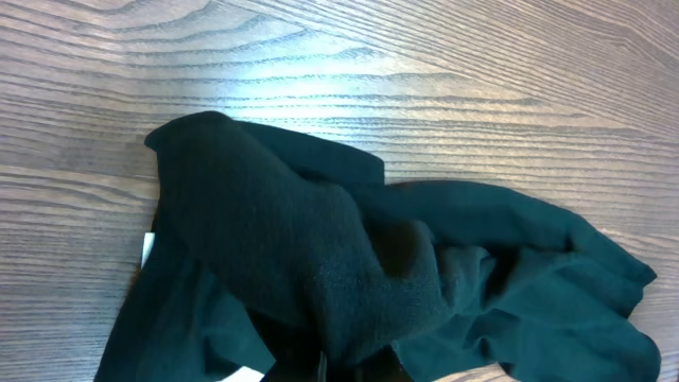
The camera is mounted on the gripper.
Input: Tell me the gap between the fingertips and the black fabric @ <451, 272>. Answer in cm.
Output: 23.1
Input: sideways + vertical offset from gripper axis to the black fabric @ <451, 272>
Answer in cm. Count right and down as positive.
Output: (9.8, 12.3)
